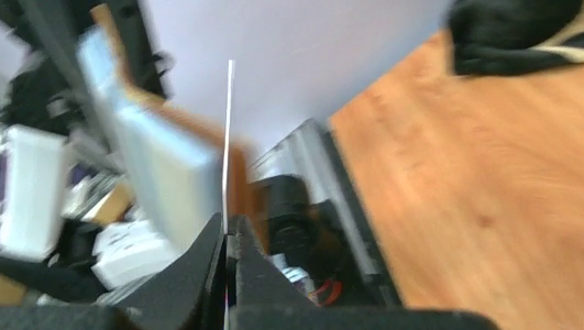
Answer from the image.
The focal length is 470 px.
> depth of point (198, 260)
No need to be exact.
Approximately 4 inches
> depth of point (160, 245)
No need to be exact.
Approximately 21 inches
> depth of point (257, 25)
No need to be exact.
Approximately 29 inches
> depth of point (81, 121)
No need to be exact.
Approximately 11 inches
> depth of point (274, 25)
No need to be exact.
Approximately 29 inches
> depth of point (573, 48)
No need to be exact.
Approximately 21 inches
